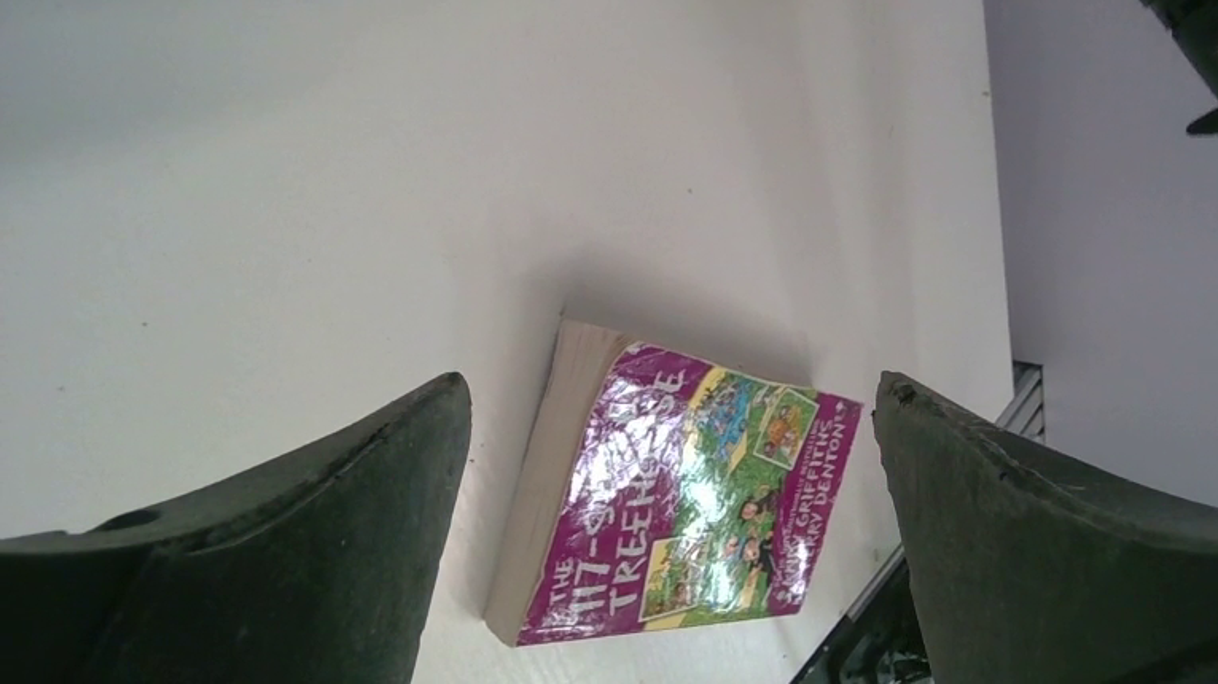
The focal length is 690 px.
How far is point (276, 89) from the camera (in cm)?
20.9
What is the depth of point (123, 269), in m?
0.188
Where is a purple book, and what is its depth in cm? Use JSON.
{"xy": [696, 485], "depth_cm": 31.8}
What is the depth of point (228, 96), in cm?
20.1
